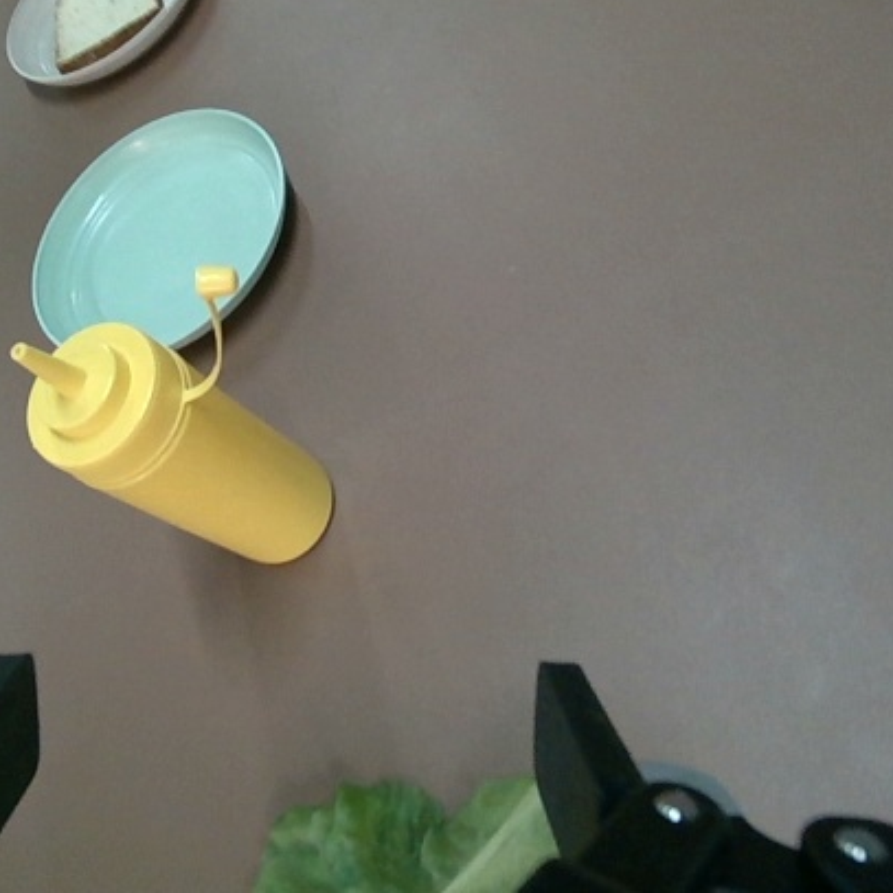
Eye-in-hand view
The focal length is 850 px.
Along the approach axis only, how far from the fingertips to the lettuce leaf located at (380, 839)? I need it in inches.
6.8 in
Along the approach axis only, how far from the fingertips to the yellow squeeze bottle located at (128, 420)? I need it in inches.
6.1 in
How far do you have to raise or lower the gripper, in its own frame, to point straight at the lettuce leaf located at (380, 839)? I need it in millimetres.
Down: 159 mm
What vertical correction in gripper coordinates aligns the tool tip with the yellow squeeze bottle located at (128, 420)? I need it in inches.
Up: 0.9 in
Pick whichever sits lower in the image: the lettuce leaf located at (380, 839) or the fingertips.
The lettuce leaf located at (380, 839)
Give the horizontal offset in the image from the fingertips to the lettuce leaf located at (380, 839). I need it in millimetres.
Right: 25 mm
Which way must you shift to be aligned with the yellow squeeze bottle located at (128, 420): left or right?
Left
